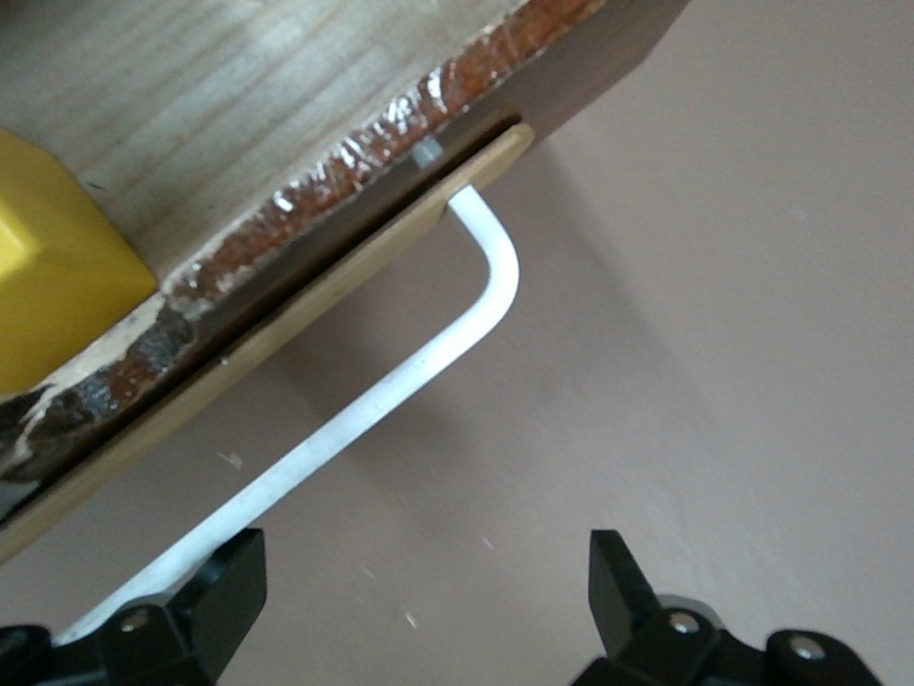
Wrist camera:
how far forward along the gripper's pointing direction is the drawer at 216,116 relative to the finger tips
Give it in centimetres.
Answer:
Around 5.1 centimetres to go.
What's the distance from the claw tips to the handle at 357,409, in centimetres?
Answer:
About 6.2 centimetres.
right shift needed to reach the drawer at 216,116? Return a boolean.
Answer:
False
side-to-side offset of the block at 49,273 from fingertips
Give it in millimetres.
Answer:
Best guess: 92 millimetres left.
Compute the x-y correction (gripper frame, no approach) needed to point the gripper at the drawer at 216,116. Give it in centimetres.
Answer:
Shift 8.0 centimetres left and 14.4 centimetres up.
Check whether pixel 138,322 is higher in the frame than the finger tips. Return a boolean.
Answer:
True.
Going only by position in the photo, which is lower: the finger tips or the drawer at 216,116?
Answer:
The finger tips are lower in the photo.
